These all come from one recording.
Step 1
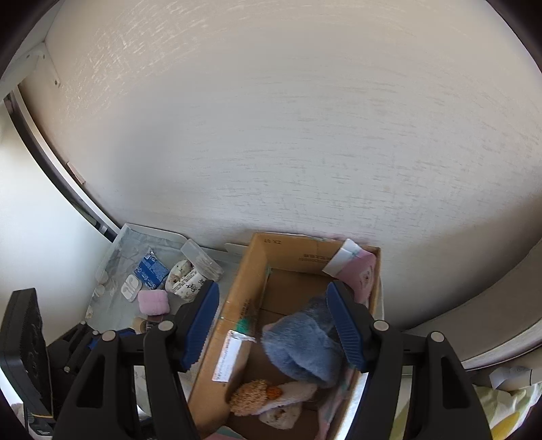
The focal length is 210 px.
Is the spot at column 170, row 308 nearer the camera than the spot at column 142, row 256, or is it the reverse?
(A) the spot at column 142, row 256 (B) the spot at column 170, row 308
B
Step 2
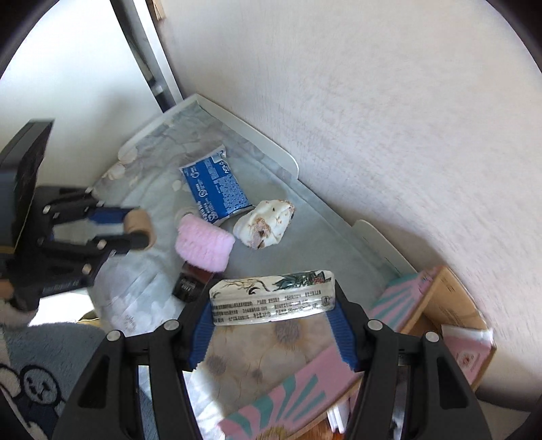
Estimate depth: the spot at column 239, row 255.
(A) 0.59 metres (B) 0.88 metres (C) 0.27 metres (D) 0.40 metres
C
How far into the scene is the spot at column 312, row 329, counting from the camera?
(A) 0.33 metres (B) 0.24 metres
B
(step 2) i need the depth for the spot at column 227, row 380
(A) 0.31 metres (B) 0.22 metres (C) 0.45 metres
B
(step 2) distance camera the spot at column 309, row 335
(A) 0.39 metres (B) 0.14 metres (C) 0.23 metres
C
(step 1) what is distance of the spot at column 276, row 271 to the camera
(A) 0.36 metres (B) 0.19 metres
A
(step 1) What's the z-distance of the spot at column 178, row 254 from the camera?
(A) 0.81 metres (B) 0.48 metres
B
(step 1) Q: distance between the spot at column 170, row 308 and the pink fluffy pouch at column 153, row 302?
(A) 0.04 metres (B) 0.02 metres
A
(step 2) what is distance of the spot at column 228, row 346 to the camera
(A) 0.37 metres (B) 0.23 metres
B
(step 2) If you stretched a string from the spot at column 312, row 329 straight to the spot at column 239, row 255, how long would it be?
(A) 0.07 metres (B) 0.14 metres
B
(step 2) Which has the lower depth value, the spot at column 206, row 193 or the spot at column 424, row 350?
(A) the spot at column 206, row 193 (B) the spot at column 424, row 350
B
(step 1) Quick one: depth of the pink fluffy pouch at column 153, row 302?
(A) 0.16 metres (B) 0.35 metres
B
